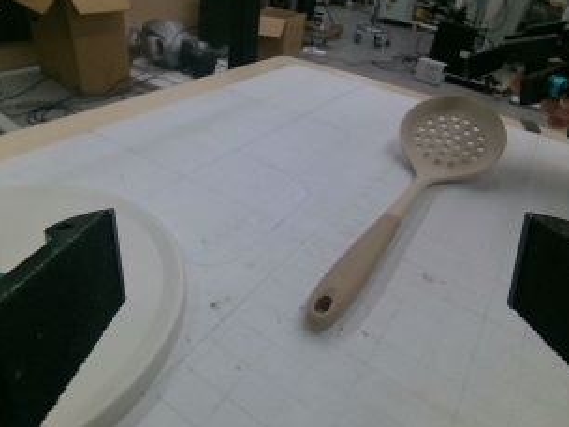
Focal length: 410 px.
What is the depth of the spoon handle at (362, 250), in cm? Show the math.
Physical size ~ 1.9 cm
Edges: (353, 243), (377, 261)
Size in the image = sqrt((377 - 353)**2 + (261 - 243)**2) = 30 px
Distance from the camera = focal length * physical size / size in the image = 410 * 1.9 / 30 = 26.0 cm
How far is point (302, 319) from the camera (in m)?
0.238
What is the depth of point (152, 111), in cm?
46.3
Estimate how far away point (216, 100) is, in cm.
51.4
